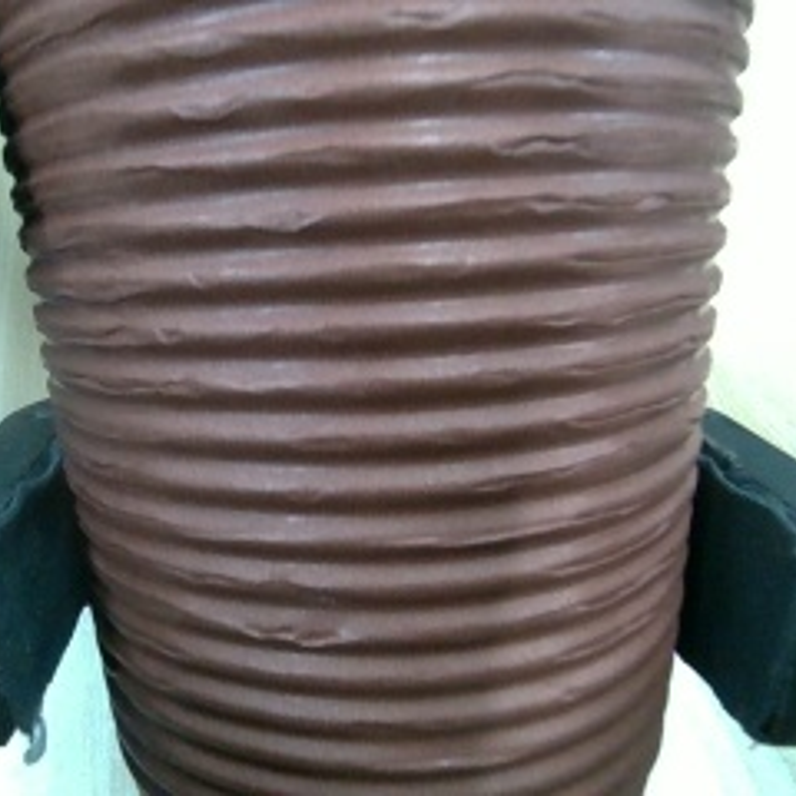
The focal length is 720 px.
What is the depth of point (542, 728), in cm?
6.2
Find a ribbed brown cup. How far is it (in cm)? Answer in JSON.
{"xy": [376, 399], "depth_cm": 5.3}
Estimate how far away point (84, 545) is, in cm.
7.8
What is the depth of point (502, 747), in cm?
6.1
